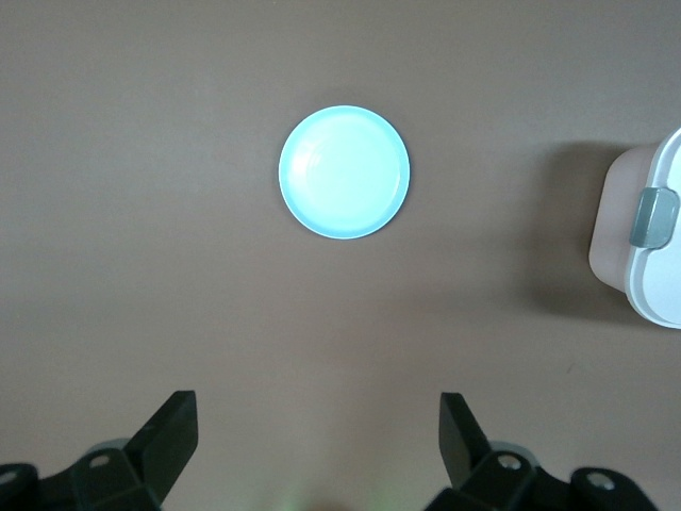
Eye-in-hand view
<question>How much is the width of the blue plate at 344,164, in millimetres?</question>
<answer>184 millimetres</answer>
